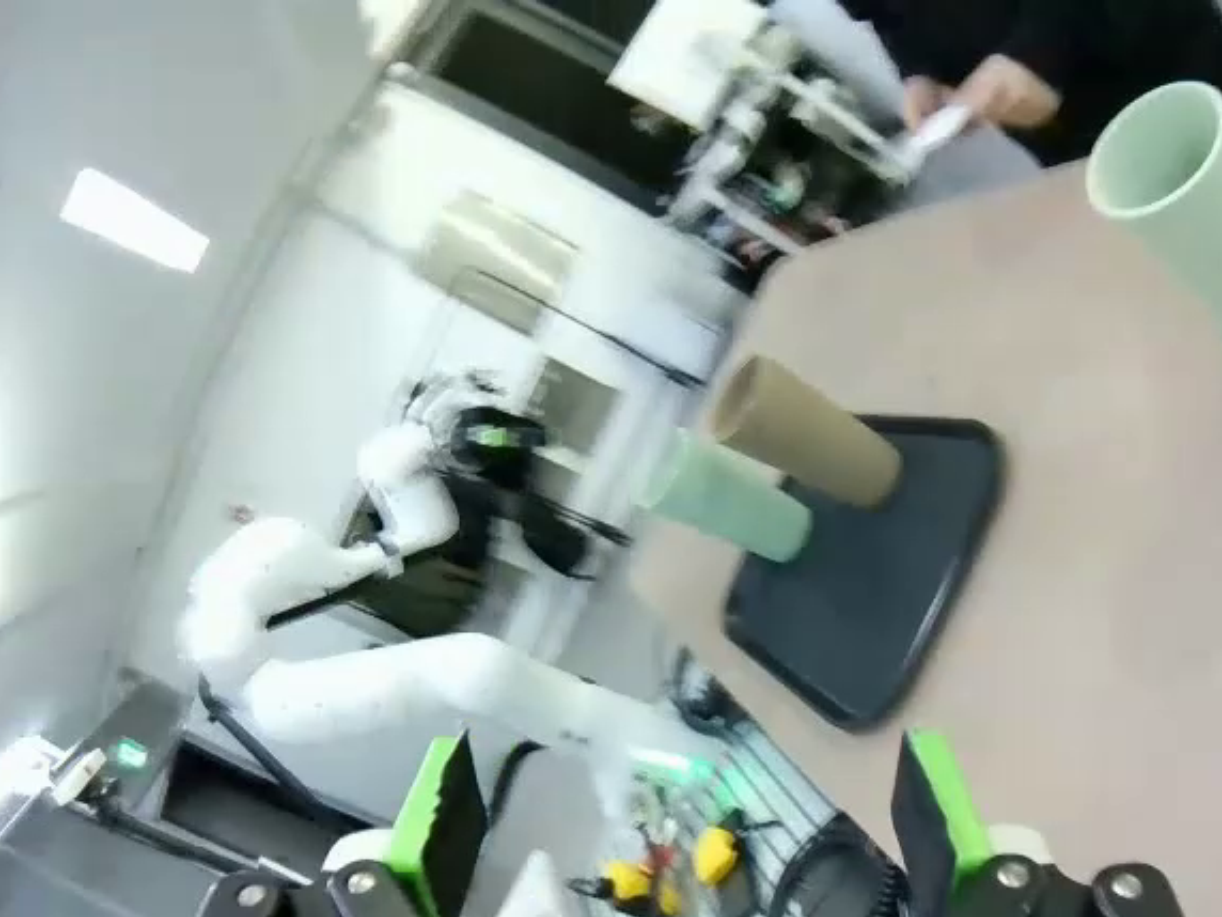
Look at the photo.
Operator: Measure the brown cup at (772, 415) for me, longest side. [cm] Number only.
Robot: 17.1
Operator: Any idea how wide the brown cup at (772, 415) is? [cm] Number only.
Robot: 7.0
